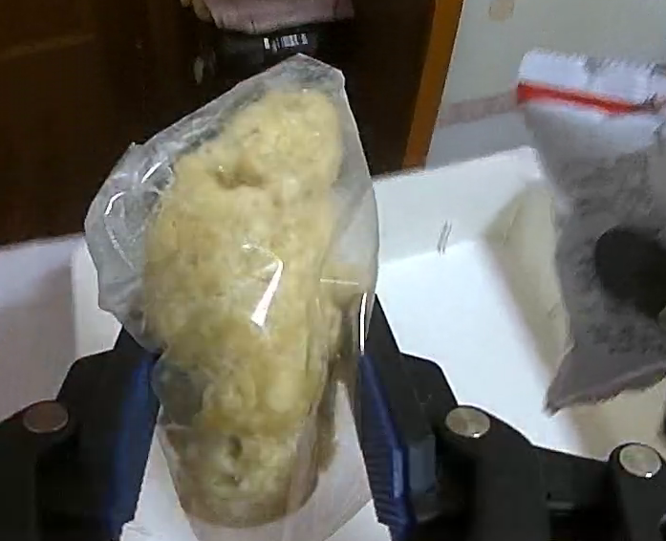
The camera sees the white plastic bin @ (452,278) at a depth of 425 mm.
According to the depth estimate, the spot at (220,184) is 102 mm from the camera.
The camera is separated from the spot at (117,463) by 76 mm.
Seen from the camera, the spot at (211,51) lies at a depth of 1055 mm.
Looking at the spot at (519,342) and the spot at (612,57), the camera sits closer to the spot at (519,342).
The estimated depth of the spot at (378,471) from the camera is 89 mm.
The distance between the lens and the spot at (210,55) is 1091 mm.
